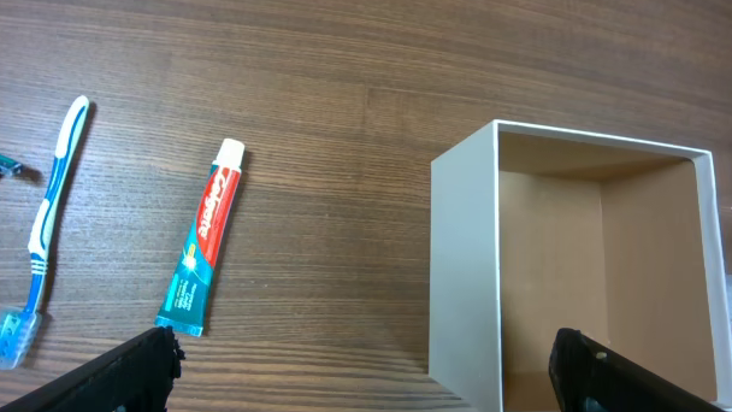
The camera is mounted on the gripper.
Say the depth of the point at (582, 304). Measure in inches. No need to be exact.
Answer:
About 14 in.
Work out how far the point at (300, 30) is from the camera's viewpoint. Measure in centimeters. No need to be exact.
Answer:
34 cm.
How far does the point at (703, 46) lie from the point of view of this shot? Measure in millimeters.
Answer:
I'd say 456 mm.
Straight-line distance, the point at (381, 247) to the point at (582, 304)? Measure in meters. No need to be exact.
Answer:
Roughly 0.20 m in a straight line.
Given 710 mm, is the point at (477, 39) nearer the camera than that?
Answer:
Yes.
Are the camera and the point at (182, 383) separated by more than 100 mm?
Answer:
Yes.
